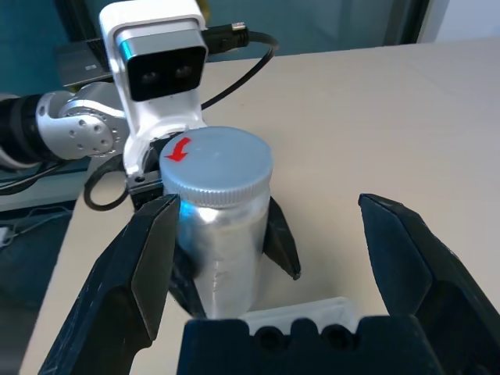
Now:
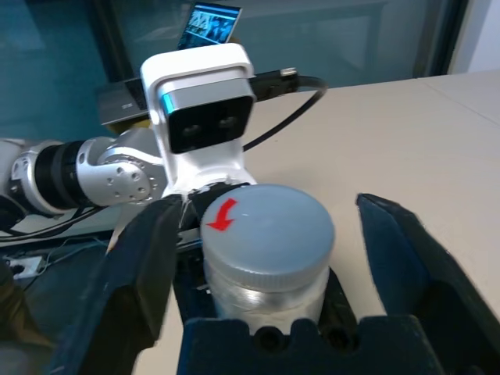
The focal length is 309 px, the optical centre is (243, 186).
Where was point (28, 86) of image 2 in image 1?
out of view
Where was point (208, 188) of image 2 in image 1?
[168, 136]
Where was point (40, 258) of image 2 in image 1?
[5, 228]
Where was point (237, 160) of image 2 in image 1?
[195, 112]
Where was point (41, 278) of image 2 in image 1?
[8, 249]
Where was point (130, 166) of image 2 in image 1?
[92, 119]
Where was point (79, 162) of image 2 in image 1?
[39, 115]
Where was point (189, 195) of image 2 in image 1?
[151, 143]
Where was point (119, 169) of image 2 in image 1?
[81, 122]
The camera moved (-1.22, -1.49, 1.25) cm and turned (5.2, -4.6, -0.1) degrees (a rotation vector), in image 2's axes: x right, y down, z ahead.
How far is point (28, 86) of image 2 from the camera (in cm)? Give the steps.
Match in image 1: out of view, so can't triangulate
Depth ≈ 121.0 cm
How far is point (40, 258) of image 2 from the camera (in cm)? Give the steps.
Match in image 1: (5, 228)
Lens distortion: small
Without the rotation = (5, 228) rotated by (-5.2, 4.6, 0.1) degrees = (39, 253)
Disparity in y = 253 − 258 = -5 px, too small to triangulate
Depth ≈ 142.1 cm
